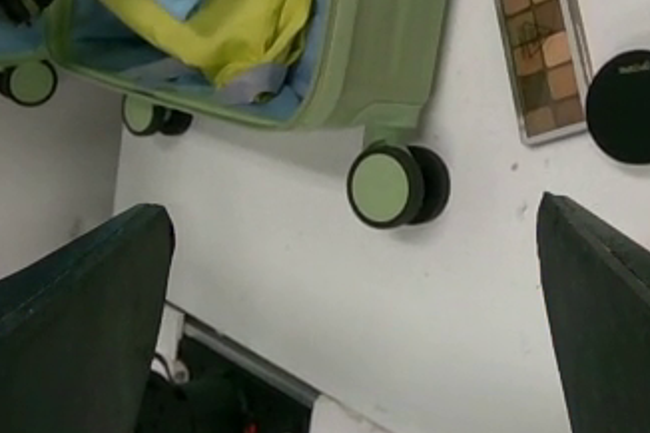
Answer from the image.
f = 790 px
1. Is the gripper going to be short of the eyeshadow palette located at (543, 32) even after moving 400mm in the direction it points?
No.
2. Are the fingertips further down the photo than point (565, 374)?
No.
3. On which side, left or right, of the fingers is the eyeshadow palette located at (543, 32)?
right
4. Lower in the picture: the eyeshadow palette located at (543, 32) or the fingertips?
The fingertips.
